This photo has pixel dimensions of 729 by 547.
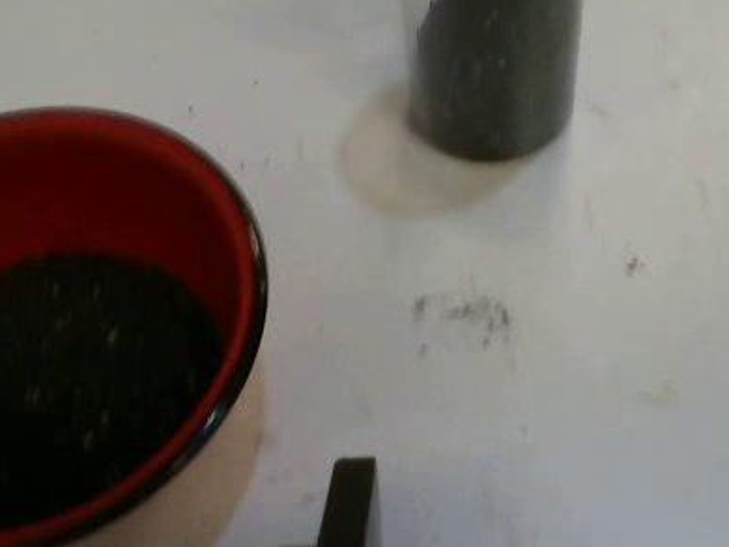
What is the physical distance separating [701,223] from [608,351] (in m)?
0.06

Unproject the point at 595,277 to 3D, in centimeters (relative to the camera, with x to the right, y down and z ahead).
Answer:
(8.2, 0.1, 39.9)

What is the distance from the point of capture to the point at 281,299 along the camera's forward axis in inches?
16.13

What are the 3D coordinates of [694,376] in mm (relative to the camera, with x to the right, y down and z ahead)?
(110, 34, 374)

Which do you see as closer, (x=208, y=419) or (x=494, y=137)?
(x=208, y=419)

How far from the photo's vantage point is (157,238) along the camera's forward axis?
1.322ft

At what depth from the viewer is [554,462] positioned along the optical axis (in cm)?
36.4

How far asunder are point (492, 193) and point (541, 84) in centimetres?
4.6

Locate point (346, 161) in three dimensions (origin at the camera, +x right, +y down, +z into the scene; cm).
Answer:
(-0.7, -4.4, 44.0)

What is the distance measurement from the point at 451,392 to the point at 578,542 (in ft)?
0.21

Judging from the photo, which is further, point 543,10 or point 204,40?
point 204,40

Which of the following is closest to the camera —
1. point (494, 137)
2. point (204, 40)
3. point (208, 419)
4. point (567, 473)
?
point (208, 419)

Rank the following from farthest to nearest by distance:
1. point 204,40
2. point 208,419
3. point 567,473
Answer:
point 204,40, point 567,473, point 208,419

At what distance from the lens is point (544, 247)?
40.8 cm

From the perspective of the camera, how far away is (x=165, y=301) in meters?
0.40

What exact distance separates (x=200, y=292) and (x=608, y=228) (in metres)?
0.15

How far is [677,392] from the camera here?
372mm

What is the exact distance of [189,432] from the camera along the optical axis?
0.32 m

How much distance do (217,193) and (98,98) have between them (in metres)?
0.13

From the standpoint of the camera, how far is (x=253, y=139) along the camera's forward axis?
0.45 metres

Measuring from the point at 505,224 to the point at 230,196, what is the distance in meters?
0.11

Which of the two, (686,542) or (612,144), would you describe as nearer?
(686,542)

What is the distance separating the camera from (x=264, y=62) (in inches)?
18.59
